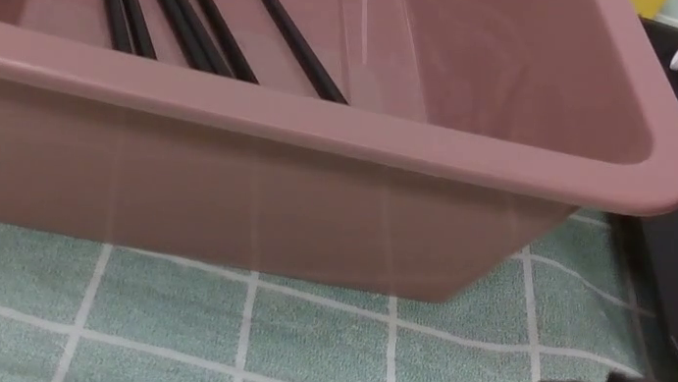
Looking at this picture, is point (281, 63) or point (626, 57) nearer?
point (626, 57)

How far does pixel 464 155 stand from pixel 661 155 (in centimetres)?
5.9

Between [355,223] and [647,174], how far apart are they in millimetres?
75

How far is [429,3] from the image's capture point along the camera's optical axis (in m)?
0.400

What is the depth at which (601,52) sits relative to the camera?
27.6 centimetres

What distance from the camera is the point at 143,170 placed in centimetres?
22.7

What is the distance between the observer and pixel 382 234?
0.252m

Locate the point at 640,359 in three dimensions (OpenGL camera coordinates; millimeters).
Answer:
(99, -56, -303)

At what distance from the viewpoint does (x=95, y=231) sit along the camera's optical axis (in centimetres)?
25.7

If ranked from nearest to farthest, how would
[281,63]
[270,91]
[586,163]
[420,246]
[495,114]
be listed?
[270,91] < [586,163] < [420,246] < [495,114] < [281,63]

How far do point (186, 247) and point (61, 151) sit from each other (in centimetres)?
5.7

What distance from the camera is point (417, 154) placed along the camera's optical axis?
0.205m

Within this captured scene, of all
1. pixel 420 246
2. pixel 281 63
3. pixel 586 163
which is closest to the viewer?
pixel 586 163

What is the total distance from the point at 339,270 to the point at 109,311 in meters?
0.071

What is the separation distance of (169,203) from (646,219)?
0.582ft

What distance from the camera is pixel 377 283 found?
28.1 centimetres

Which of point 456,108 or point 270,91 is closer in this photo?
point 270,91

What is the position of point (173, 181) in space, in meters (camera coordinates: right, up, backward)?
(-0.044, 0.003, -0.231)

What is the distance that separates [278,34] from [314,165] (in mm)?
164

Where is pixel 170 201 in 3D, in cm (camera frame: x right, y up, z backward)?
(-4.6, -0.3, -24.1)

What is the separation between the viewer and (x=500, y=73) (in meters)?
0.326

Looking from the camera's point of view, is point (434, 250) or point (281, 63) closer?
point (434, 250)

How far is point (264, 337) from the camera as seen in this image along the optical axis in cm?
26.1
